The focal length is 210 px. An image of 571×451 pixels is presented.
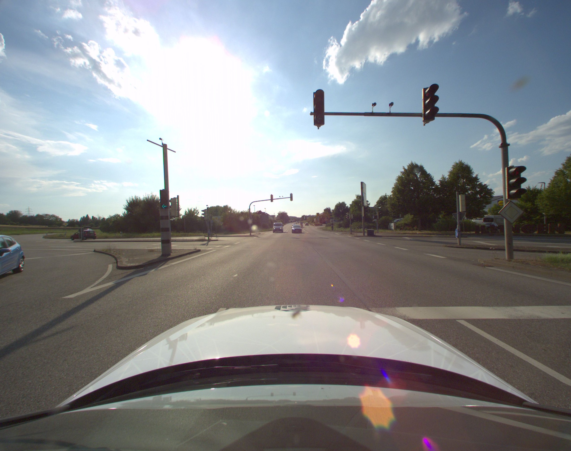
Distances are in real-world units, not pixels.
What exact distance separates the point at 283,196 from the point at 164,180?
22374 mm

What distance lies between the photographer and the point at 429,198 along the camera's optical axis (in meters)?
27.3

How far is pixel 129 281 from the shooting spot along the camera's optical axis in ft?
20.5

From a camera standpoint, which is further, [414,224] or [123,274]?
[414,224]

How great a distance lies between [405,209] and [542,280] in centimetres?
2803

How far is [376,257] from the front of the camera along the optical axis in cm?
986

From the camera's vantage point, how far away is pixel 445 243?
16.6 meters

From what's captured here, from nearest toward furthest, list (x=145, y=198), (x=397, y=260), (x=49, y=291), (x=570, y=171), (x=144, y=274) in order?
(x=49, y=291) < (x=144, y=274) < (x=397, y=260) < (x=570, y=171) < (x=145, y=198)

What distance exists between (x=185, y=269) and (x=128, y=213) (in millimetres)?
59832

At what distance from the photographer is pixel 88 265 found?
9427 millimetres

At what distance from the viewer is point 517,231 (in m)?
24.2

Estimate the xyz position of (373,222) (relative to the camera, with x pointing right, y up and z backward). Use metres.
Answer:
(18.02, 0.31, -45.69)

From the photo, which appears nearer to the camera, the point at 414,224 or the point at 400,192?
the point at 400,192

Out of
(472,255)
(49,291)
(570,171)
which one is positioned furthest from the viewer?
(570,171)

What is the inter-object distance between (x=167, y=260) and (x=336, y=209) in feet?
216

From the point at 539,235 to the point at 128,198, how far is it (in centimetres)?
7389

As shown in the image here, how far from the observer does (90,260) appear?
35.0ft

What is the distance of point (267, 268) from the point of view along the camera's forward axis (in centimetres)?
773

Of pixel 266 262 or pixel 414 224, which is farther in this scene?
pixel 414 224

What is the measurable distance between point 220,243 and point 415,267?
1593 centimetres

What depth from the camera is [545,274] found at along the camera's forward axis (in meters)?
5.97

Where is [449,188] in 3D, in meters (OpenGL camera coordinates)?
(20.44, 4.49, -27.36)

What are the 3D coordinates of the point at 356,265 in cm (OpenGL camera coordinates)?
(248, -151, -786)
